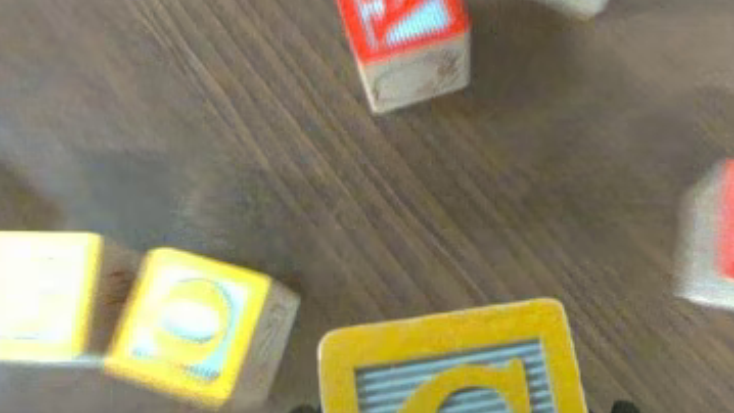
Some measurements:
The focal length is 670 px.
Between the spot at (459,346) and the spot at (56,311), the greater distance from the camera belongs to the spot at (56,311).
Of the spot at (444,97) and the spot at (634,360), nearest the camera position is the spot at (634,360).
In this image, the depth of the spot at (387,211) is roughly 7.5 inches.
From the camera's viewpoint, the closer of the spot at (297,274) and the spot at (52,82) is the spot at (297,274).
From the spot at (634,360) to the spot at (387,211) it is 3.1 inches.
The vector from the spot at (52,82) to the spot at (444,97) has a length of 4.9 inches.
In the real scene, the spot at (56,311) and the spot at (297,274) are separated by 2.4 inches, point to point.
